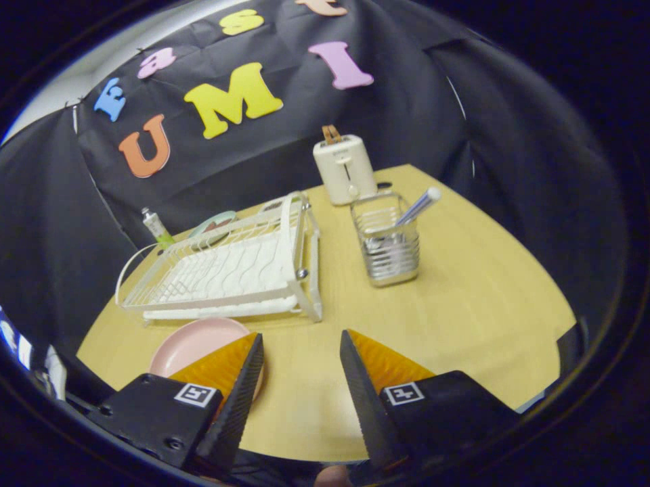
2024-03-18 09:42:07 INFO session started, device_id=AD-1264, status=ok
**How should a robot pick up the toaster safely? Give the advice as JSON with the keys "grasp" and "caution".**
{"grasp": "hold it firmly by its sides and keep it upright", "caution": "make sure it is unplugged and cool first"}

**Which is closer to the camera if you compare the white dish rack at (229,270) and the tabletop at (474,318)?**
the tabletop

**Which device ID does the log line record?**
AD-1264

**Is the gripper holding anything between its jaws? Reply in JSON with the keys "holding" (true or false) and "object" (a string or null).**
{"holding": false, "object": null}

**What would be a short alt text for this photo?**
Gripper facing a table of kitchen items

